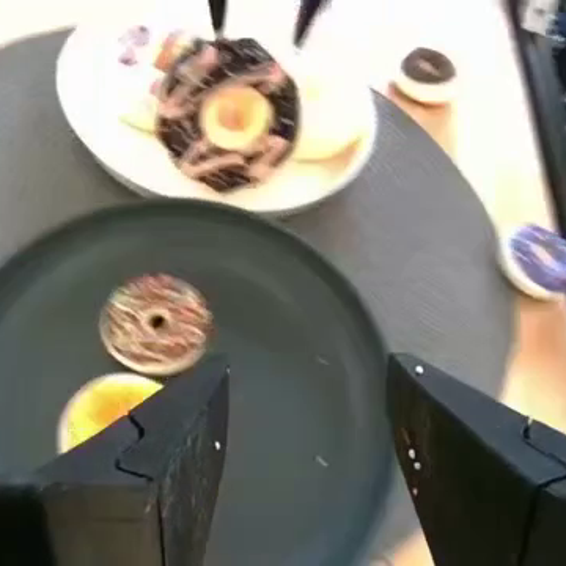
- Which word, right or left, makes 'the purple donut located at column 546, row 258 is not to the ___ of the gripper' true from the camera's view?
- Left.
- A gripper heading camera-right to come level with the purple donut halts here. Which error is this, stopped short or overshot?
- Stopped short.
